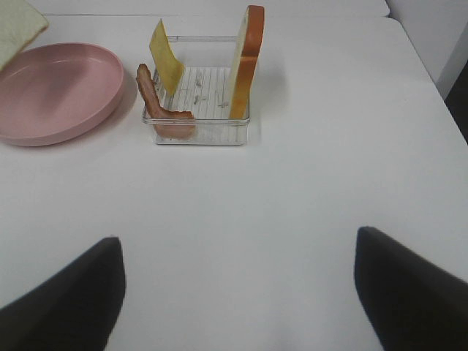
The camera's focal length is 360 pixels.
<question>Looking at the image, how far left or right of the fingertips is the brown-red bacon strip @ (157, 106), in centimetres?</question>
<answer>8.9 cm to the left</answer>
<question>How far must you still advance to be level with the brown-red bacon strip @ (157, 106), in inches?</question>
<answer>~14.0 in</answer>
